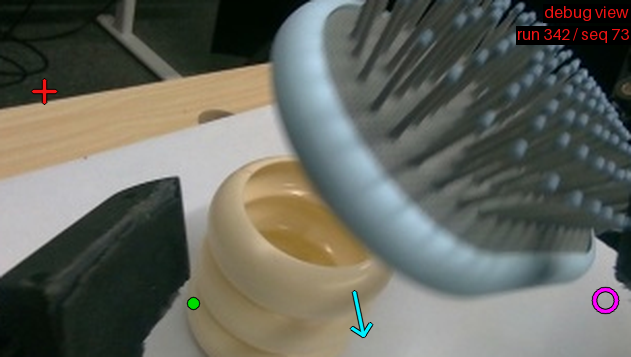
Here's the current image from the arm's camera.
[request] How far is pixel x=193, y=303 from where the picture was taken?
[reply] About 26.0 centimetres
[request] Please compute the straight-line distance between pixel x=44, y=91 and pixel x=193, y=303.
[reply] About 140.6 centimetres
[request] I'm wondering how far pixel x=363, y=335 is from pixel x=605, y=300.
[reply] About 27.9 centimetres
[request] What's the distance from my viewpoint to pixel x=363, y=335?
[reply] About 30.7 centimetres
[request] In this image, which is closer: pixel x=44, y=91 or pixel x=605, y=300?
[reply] Pixel x=605, y=300
